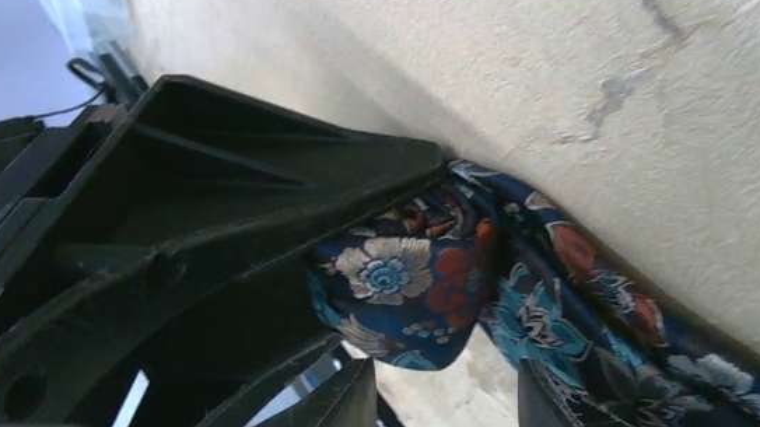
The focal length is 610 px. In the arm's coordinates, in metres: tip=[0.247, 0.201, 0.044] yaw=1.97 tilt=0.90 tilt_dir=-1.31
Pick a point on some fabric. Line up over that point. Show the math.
Fabric: pixel (472, 259)
Where the gripper would land: (525, 309)
Error right in the image ≈ -0.013 m
Error up in the image ≈ 0.014 m
Image right, in the arm's axes = (cos(yaw), sin(yaw)) = (cos(1.97), sin(1.97)) = (-0.389, 0.921)
Image up, in the arm's axes = (-sin(yaw), cos(yaw)) = (-0.921, -0.389)
Move = error right × image right + error up × image up = -0.013 × (-0.389, 0.921) + 0.014 × (-0.921, -0.389) = (-0.008, -0.017) m
Target = tip + move = (0.247, 0.201) + (-0.008, -0.017) = (0.239, 0.184) m
Length of the move = √((-0.008)² + (-0.017)²) = 0.019 m
Already lined up (within 0.02 m)? 0.019 < 0.02, so yes
